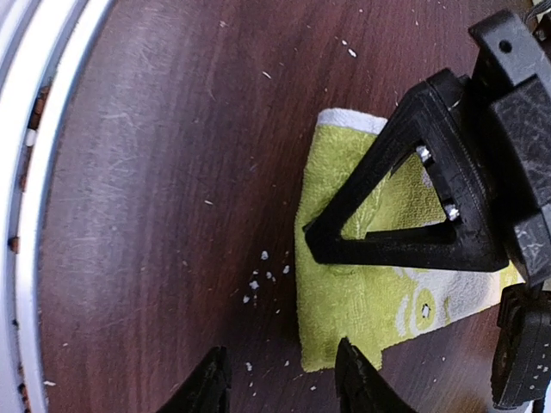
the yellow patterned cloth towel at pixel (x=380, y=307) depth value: 13.6 cm.
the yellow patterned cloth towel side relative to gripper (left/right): Right.
